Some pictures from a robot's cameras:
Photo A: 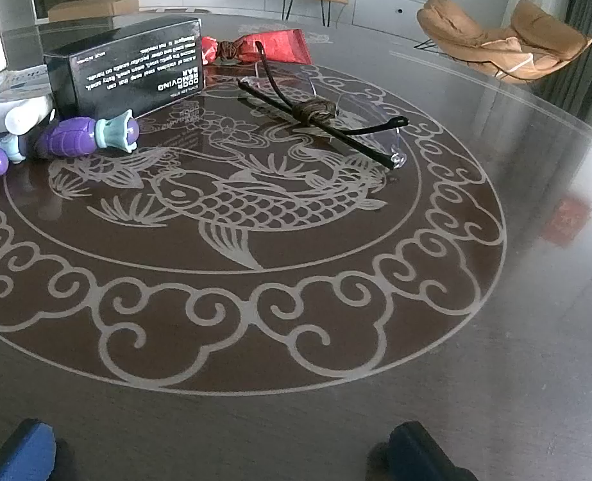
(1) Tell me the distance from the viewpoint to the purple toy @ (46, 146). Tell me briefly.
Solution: Roughly 8.6 inches.
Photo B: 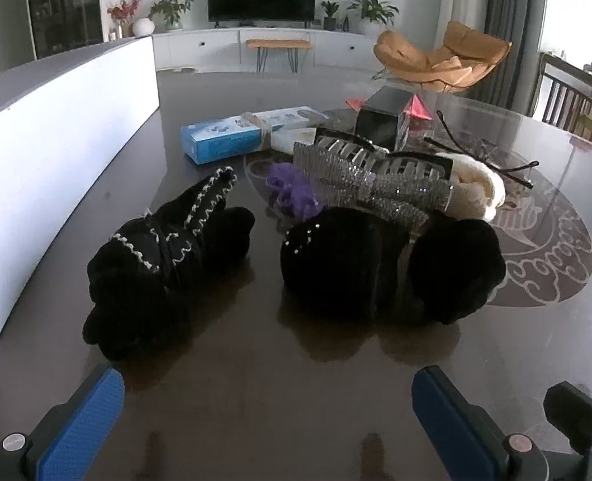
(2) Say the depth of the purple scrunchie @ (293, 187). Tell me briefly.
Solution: About 9.5 inches.
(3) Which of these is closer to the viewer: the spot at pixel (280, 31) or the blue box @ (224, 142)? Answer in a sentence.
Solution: Pretty sure it's the blue box @ (224, 142).
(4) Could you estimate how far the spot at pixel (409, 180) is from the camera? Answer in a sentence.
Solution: It's 7.0 inches away.
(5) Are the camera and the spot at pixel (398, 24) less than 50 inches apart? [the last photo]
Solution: No
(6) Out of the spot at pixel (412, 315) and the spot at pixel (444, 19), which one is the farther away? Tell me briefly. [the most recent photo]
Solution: The spot at pixel (444, 19), I'd say.
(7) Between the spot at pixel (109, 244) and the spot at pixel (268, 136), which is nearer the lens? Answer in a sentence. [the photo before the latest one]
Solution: That would be the spot at pixel (109, 244).
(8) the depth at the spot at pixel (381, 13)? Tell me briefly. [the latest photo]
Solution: 97.7 inches or so.
